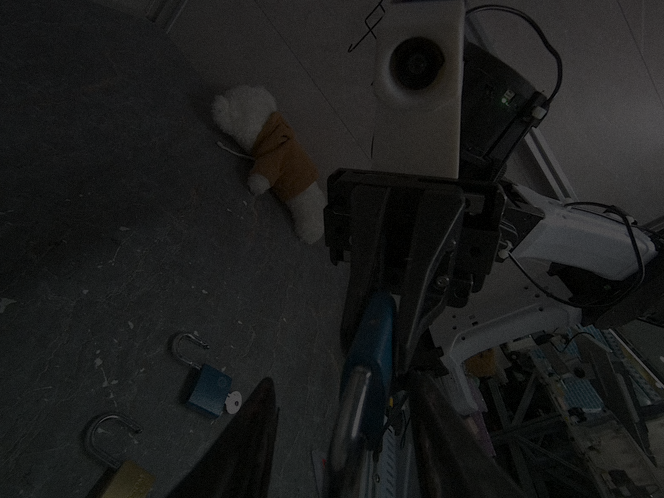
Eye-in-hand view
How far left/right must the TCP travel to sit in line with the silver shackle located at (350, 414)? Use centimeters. right 0.2 centimeters
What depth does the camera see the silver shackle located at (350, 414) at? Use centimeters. 7.1 centimeters
